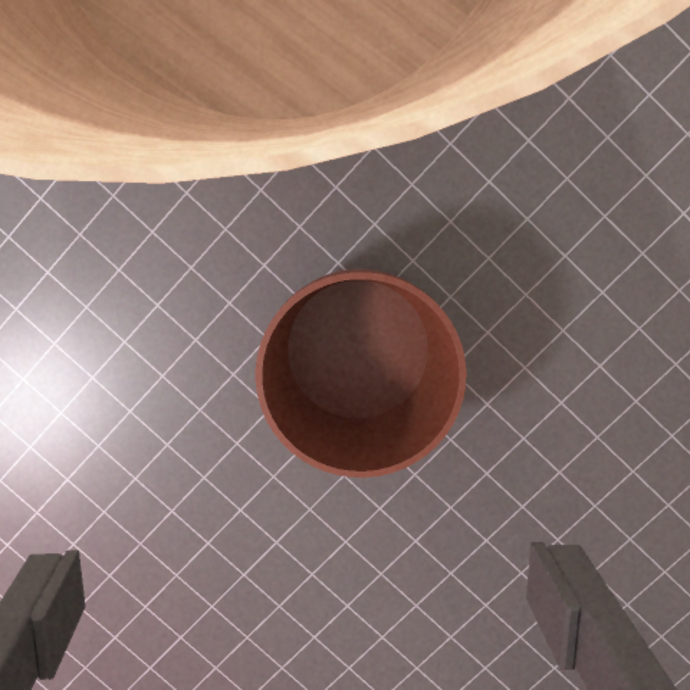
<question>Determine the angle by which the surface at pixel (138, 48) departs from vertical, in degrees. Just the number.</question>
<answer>90</answer>
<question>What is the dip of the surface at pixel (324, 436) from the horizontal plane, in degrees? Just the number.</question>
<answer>84</answer>
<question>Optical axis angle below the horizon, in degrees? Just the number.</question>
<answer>80</answer>
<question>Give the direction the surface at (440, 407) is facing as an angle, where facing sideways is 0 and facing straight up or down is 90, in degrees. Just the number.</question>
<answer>2</answer>
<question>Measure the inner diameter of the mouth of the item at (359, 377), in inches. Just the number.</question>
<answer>2.6</answer>
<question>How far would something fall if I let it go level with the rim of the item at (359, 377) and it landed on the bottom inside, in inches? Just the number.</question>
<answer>1.9</answer>
